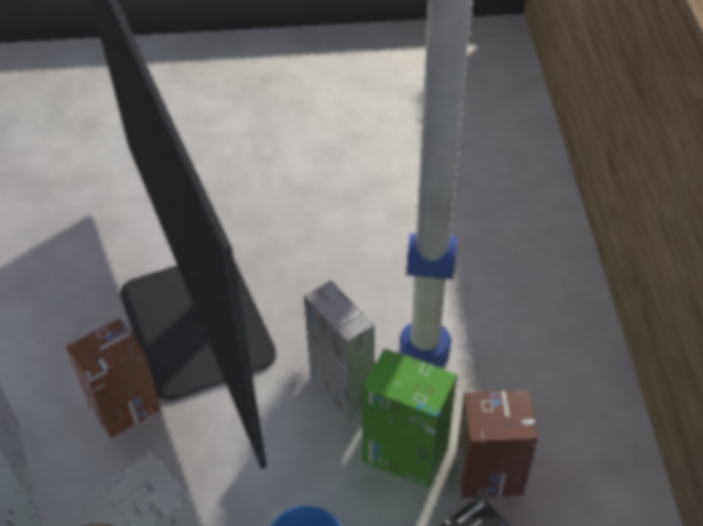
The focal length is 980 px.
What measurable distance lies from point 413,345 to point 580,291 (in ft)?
0.884

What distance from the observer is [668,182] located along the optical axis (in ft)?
3.713

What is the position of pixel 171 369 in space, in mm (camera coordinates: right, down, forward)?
(-236, 141, 1285)

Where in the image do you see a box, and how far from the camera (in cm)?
[338,347], 114.6 cm

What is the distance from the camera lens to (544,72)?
1.686 metres

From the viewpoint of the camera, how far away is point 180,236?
1.128 meters

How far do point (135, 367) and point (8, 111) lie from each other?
69.3 centimetres

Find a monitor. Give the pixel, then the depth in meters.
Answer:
[197, 231], 0.953 meters

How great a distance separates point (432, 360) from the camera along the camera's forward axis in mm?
1264

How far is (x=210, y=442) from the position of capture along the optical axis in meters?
1.222

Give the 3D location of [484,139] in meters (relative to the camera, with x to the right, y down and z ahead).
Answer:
(0.214, -0.198, 1.592)

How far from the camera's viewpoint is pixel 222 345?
1071mm

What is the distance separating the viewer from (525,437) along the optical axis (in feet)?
3.511

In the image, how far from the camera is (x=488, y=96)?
1.663 metres
